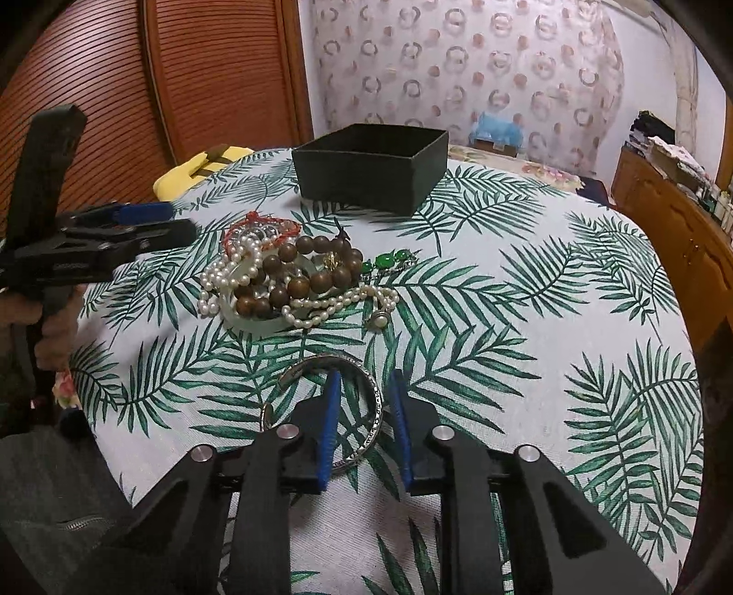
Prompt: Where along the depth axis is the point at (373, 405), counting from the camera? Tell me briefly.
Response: 13.3 centimetres from the camera.

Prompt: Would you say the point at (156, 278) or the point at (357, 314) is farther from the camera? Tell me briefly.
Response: The point at (156, 278).

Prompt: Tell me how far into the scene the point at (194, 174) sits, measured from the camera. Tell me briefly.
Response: Estimated at 61.2 centimetres.

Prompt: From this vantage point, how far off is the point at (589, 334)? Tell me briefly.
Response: 14.4 centimetres from the camera.

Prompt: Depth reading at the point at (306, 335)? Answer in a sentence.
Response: The depth is 16.4 centimetres.

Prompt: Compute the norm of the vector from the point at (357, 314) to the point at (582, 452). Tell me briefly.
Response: roughly 15.5 centimetres

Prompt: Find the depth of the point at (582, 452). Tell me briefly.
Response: About 9.8 centimetres.

